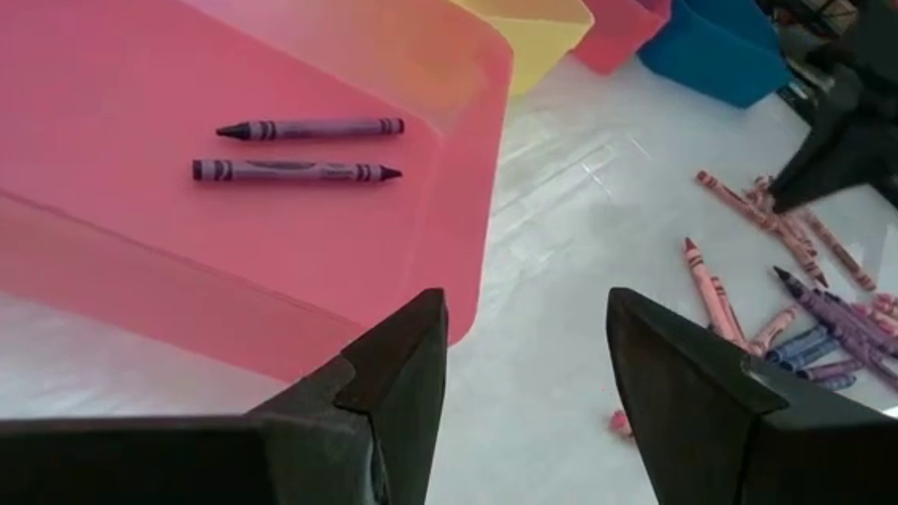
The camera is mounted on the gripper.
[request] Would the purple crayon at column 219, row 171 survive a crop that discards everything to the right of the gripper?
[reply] yes
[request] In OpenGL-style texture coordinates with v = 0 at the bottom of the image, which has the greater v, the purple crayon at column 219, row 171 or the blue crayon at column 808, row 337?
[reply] the purple crayon
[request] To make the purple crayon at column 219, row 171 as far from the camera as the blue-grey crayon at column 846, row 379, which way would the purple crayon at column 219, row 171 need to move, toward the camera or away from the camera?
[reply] away from the camera
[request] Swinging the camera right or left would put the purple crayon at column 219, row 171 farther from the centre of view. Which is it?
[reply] right
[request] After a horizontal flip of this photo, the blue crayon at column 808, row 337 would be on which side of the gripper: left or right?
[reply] left
